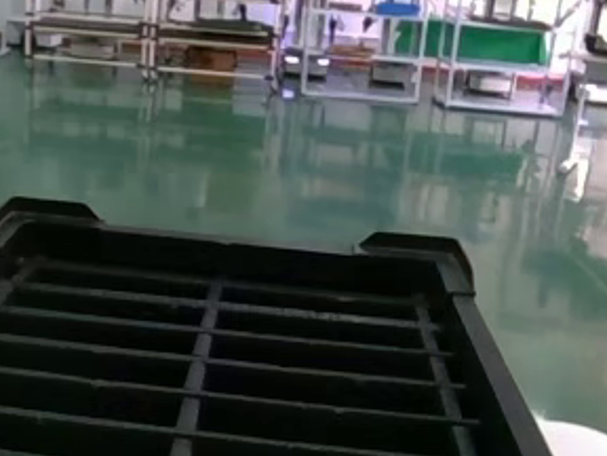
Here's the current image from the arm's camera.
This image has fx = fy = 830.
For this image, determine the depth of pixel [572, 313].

3.045 meters.

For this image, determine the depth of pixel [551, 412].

2.308 meters.

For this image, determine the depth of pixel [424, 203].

4.248 meters.

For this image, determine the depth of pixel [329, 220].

3.784 meters.

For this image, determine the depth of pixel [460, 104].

6.984 meters.

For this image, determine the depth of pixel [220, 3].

7.104 meters.

